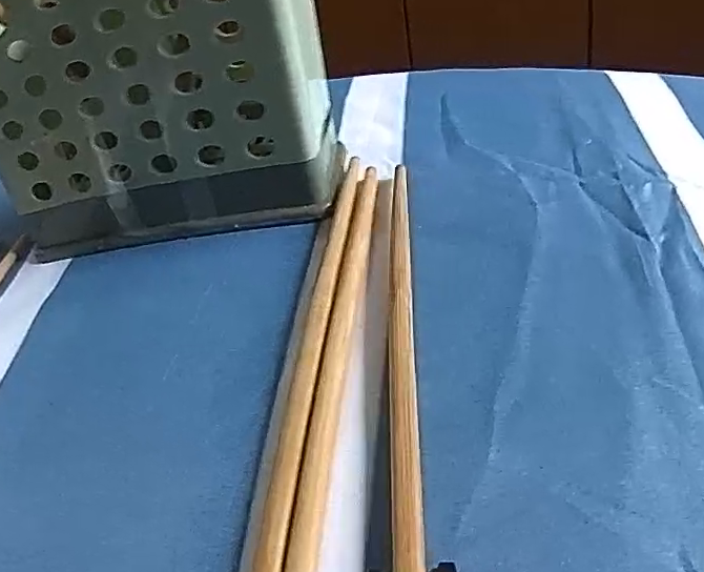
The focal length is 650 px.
larger camera distance the single chopstick near (404, 374) or the spot at pixel (212, 218) = spot at pixel (212, 218)
larger camera distance the spot at pixel (586, 19) or the pale green perforated utensil holder near (141, 90) = spot at pixel (586, 19)
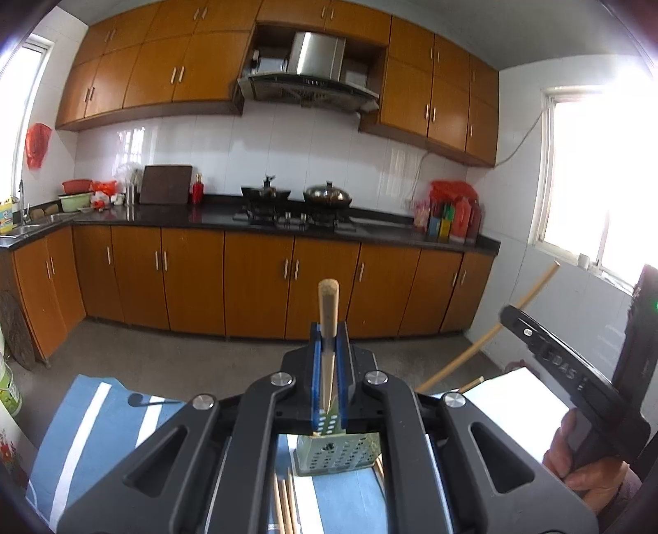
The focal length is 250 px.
larger camera distance the pale green perforated holder near (335, 456) or the grey floor near (206, 357) = grey floor
larger camera distance the spot at pixel (348, 288) or the white sheet near (518, 403) = spot at pixel (348, 288)
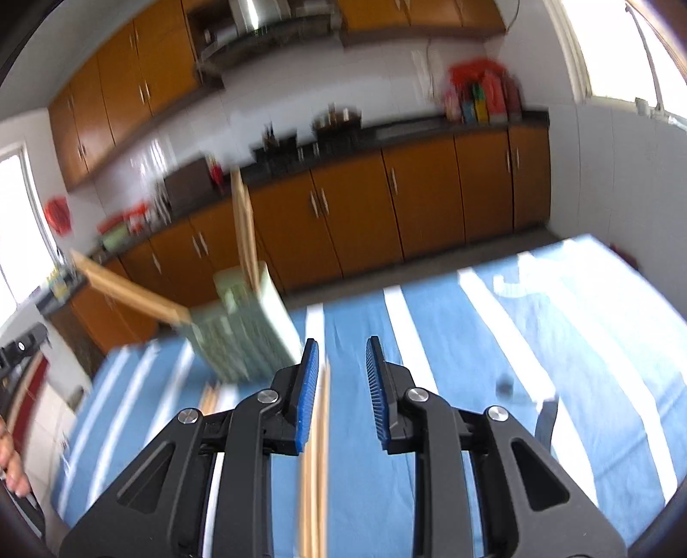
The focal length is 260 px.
larger camera distance the spot at pixel (343, 466) or the tabletop near (472, 344) = tabletop near (472, 344)
larger camera distance the spot at pixel (538, 156) or the spot at pixel (305, 113) = spot at pixel (305, 113)
